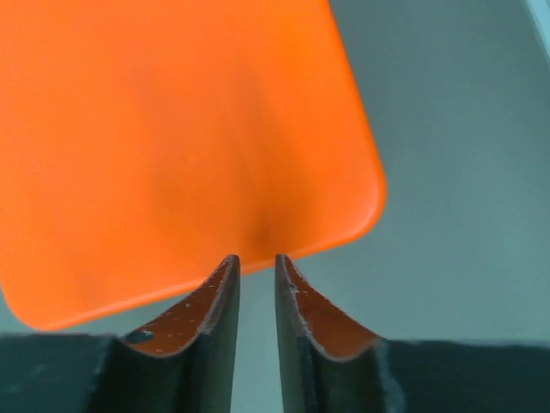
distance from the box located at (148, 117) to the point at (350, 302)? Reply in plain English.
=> That's roughly 6.1 inches.
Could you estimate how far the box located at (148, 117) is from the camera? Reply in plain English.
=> About 6.5 inches.
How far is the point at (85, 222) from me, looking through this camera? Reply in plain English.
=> I'd say 6.7 inches.
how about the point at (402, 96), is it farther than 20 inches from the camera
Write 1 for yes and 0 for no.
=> 0
